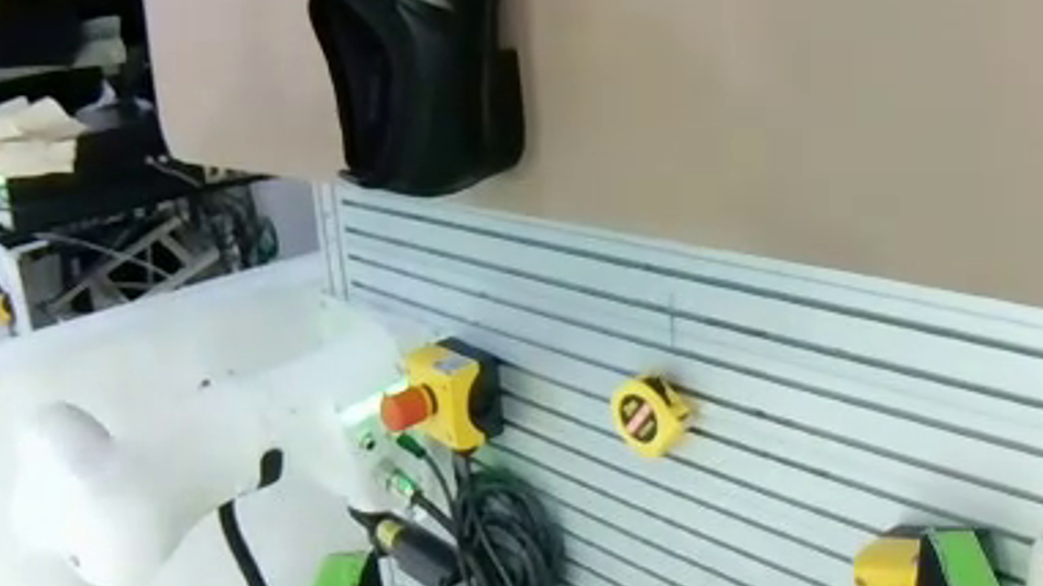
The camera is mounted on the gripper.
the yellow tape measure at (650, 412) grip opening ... 6.0 centimetres
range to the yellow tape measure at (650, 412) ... 73.9 centimetres
